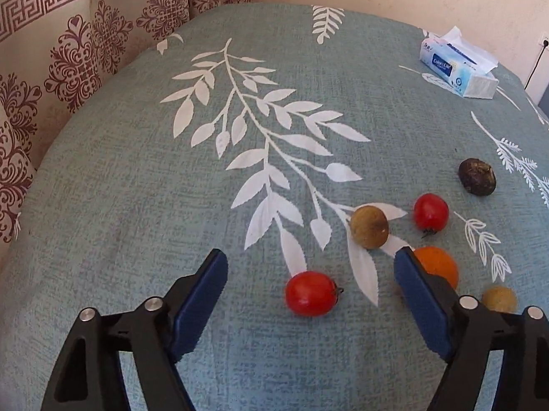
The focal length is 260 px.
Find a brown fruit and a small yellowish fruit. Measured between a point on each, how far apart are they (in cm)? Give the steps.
Brown fruit: at (369, 226), depth ≈ 15.2 cm
Small yellowish fruit: at (498, 298), depth ≈ 12.7 cm
Difference in the image plane ≈ 10.6 cm
Depth difference = 15.2 − 12.7 = 2.5 cm
Distance = √(difference in the image plane² + depth difference²) = √(10.6² + 2.5²) = 10.9 cm
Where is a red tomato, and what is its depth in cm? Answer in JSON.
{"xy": [311, 293], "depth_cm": 12.0}
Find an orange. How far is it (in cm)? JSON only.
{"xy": [439, 264], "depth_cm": 12.8}
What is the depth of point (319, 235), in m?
0.17
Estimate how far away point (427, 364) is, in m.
0.11
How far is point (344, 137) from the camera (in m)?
0.23
